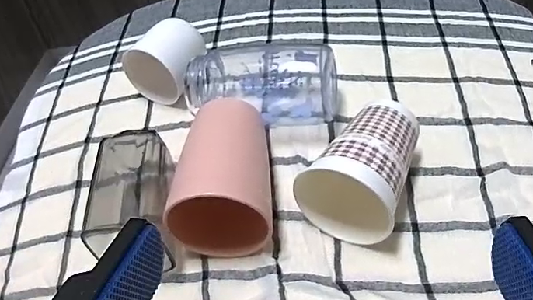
Which side of the patterned paper cup @ (347, 193), left or right in the image, would need padding to protect it from a sideways knock against the white cup @ (157, 64)?
(A) left (B) right
(A) left
Does the white cup @ (157, 64) come after or before the image centre in a right-to-left scan?
(A) after (B) before
(A) after
If the photo were rotated 90 degrees counterclockwise, would the pink cup @ (217, 211) appear above or below the patterned paper cup @ (347, 193)?
(A) below (B) above
(A) below
